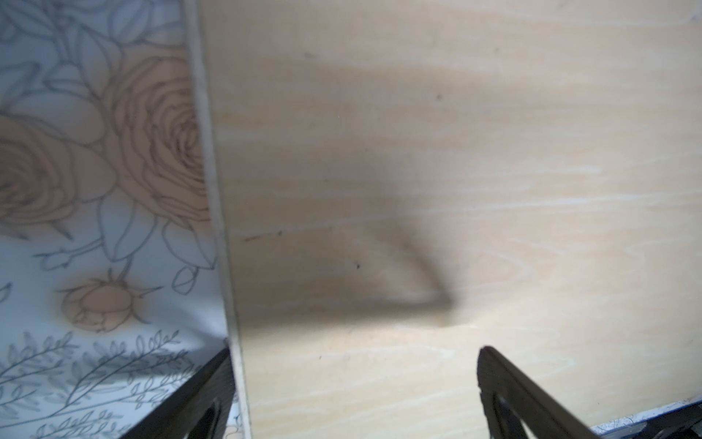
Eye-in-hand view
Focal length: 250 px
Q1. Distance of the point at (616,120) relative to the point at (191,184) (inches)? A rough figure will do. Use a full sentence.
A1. As the crow flies, the point at (191,184) to the point at (616,120) is 5 in.

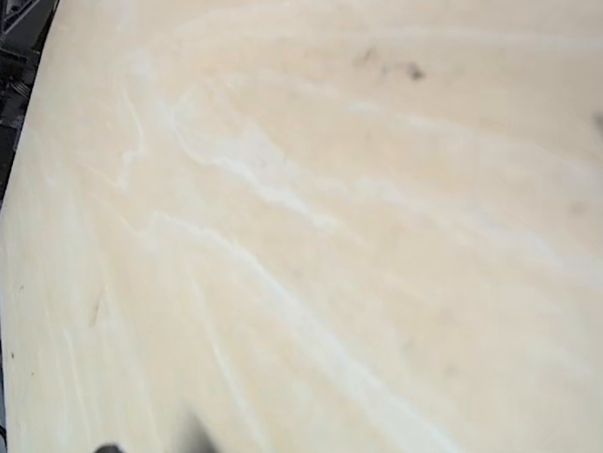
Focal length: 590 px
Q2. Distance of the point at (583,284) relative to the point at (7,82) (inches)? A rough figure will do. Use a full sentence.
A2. As the crow flies, the point at (7,82) to the point at (583,284) is 19 in.

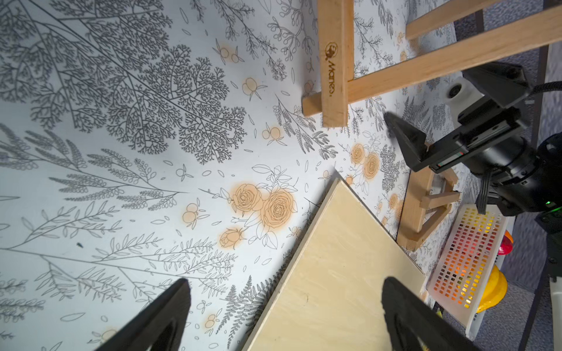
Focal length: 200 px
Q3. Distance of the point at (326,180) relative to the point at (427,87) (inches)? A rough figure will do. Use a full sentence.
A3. As the crow flies, the point at (427,87) to the point at (326,180) is 11 in.

